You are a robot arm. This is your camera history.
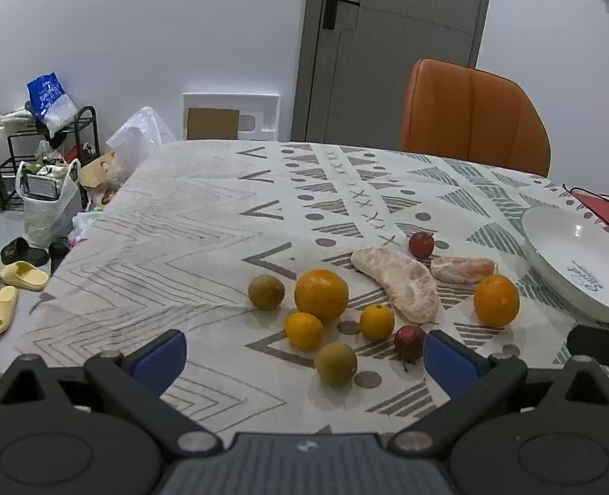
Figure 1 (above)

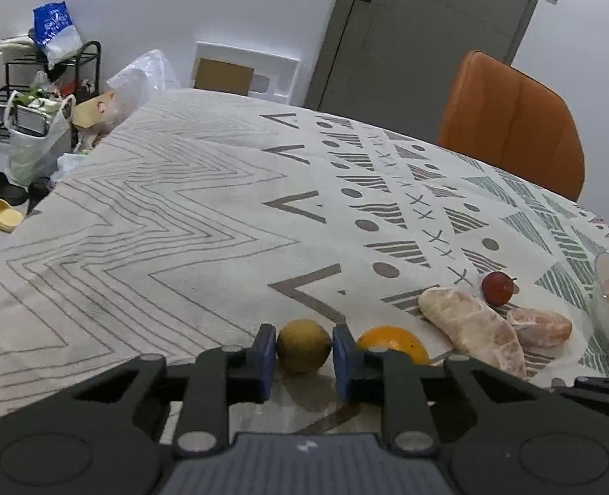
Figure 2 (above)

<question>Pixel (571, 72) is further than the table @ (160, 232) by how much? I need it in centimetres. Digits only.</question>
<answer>84</answer>
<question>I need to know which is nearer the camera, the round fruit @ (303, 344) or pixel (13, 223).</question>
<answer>round fruit @ (303, 344)</answer>
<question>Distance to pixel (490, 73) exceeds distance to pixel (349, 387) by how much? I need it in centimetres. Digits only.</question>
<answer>54</answer>
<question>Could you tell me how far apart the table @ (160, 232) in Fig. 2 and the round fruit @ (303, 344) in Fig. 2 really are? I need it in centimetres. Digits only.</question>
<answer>12</answer>
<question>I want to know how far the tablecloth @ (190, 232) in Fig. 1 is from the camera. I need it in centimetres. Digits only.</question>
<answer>33</answer>
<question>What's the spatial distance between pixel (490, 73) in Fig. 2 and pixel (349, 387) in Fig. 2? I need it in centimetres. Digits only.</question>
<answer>78</answer>
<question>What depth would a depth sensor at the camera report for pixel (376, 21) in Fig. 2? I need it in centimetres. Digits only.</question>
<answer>134</answer>
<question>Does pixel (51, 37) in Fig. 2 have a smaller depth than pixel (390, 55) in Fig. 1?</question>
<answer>Yes</answer>
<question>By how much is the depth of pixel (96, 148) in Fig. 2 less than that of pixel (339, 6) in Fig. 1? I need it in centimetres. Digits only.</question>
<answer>114</answer>
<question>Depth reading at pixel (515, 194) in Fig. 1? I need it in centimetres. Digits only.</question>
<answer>50</answer>
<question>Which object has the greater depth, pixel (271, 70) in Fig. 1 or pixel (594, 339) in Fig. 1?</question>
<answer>pixel (271, 70) in Fig. 1</answer>
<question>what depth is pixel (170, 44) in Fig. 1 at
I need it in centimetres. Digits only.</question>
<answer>143</answer>
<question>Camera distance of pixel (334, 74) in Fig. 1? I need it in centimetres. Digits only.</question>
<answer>158</answer>
